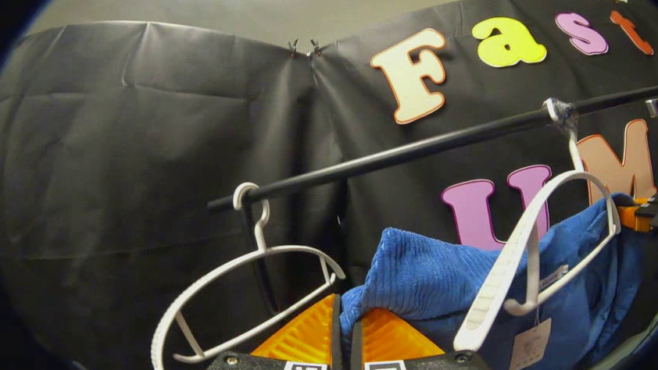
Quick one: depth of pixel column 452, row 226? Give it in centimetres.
60.1
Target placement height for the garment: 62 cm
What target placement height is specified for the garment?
The specified target placement height for the garment is 62 cm.
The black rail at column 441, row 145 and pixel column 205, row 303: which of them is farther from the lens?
pixel column 205, row 303
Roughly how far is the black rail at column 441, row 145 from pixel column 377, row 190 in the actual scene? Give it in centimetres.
53.1
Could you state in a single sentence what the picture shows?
The picture shows a gripper beside a blue garment and white hangers on a dark rail, in front of a black backdrop with colourful letters.
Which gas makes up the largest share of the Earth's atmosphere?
Nitrogen makes up the largest share of the Earth's atmosphere.
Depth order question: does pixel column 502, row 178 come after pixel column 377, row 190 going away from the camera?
No.
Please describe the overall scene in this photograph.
Two white hangers are on a dark rail, and a blue ribbed garment with a tag is draped on one of them. The orange and black jaws of a gripper are visible at the bottom edge, next to the garment. Behind the rail, a black backdrop is decorated with large colourful letters.
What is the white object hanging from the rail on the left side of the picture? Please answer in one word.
Hanger
